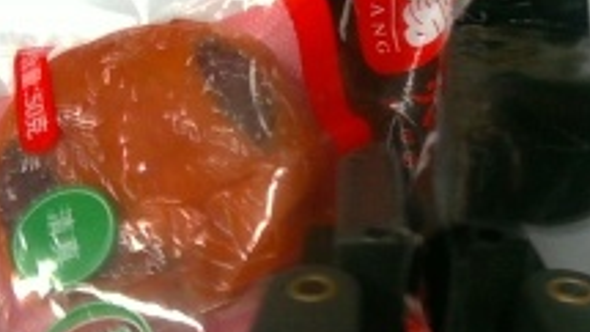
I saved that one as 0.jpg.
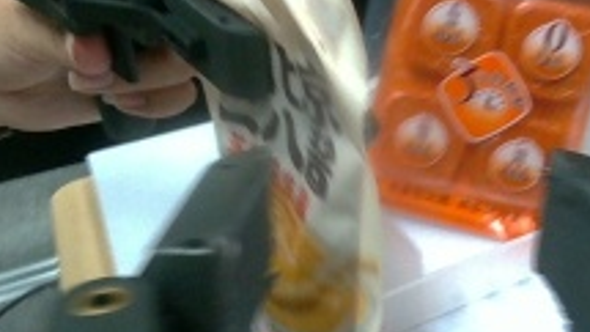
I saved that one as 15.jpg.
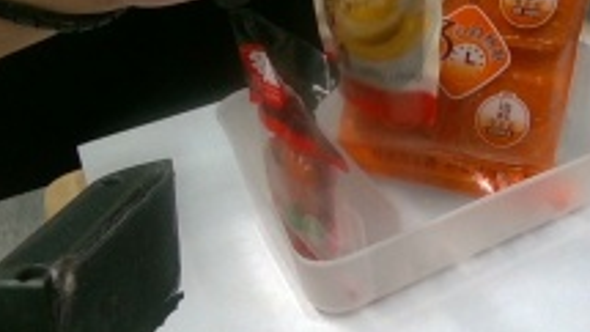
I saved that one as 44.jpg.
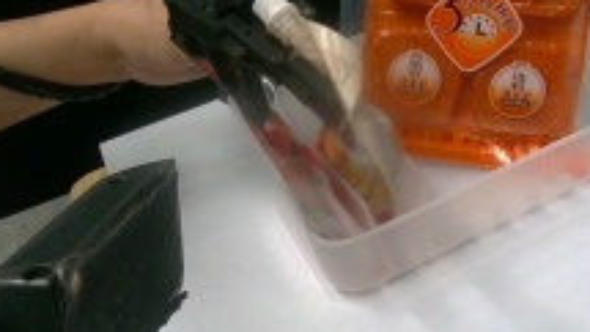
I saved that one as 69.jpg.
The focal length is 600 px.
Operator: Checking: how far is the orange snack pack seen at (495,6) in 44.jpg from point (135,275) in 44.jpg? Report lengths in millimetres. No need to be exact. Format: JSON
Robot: {"result_mm": 349}
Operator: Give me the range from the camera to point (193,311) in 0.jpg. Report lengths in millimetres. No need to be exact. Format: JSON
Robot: {"result_mm": 93}
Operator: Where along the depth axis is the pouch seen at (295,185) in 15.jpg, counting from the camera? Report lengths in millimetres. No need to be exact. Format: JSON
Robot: {"result_mm": 172}
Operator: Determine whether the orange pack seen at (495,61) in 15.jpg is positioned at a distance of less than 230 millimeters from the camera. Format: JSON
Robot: {"result": false}
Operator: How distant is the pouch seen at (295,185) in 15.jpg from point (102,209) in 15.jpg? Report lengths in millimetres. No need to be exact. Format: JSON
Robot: {"result_mm": 367}
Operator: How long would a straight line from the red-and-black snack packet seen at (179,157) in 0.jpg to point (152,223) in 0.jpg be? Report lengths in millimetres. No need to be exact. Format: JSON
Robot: {"result_mm": 12}
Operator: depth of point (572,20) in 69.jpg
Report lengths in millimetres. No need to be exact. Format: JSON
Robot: {"result_mm": 364}
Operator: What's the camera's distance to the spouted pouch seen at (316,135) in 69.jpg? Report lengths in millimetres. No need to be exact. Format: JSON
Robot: {"result_mm": 337}
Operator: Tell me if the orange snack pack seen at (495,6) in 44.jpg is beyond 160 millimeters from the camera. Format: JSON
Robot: {"result": true}
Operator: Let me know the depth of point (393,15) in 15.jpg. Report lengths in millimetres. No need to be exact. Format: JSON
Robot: {"result_mm": 407}
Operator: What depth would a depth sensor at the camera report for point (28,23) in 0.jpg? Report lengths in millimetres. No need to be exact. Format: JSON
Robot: {"result_mm": 157}
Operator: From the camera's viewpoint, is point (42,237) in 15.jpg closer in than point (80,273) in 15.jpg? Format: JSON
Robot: {"result": false}
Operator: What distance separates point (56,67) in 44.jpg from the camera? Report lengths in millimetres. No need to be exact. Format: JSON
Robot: {"result_mm": 1433}
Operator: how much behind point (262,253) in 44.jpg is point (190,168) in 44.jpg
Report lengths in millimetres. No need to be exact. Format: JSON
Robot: {"result_mm": 105}
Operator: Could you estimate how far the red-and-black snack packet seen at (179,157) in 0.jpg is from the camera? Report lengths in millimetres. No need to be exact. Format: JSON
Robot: {"result_mm": 104}
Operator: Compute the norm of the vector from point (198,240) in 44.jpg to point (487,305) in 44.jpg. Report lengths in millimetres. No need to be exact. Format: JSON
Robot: {"result_mm": 203}
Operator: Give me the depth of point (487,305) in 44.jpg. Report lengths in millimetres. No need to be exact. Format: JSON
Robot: {"result_mm": 332}
